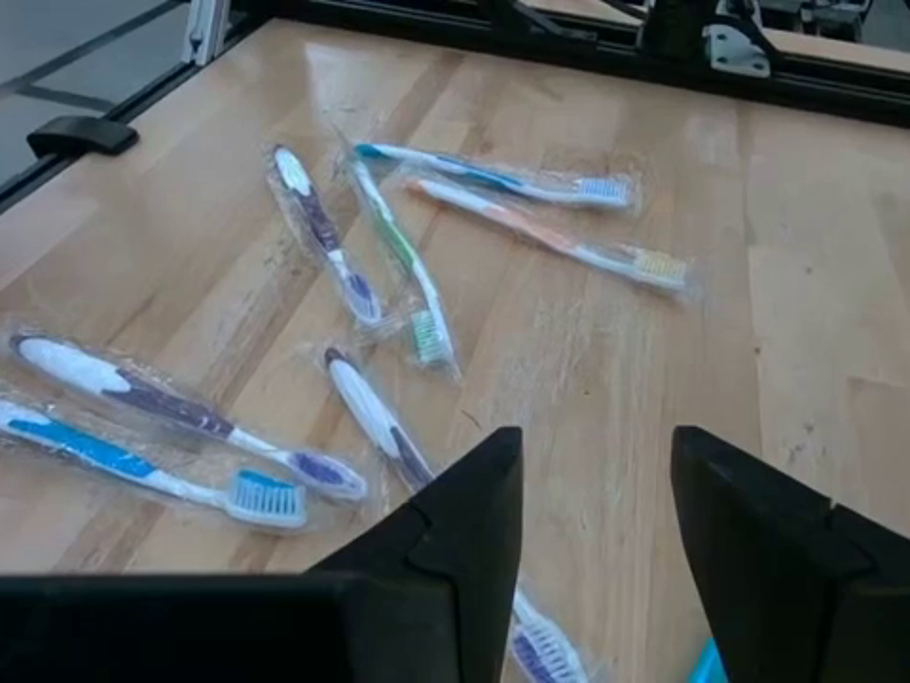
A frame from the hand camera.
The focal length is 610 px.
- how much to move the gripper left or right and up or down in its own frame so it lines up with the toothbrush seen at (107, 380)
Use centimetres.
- To line the gripper up with the toothbrush seen at (107, 380) in its own frame, it should move 19.3 centimeters to the left and 4.9 centimeters down.
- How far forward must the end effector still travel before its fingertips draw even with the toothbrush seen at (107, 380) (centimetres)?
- Moving straight along its axis, the tool tip reaches the level of the toothbrush seen at (107, 380) after 14.0 centimeters.
